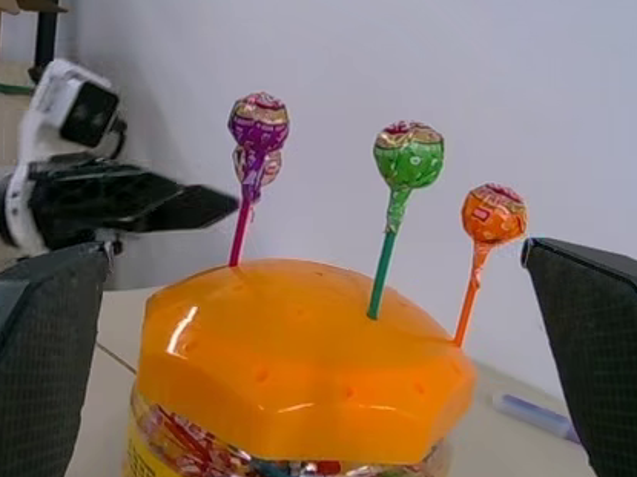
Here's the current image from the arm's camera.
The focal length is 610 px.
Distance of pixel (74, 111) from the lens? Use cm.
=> 34 cm
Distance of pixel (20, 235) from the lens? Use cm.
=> 33 cm
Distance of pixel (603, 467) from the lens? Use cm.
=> 8 cm
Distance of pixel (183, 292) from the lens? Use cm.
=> 26 cm
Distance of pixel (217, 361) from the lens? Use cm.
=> 22 cm
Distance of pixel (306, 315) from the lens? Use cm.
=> 23 cm
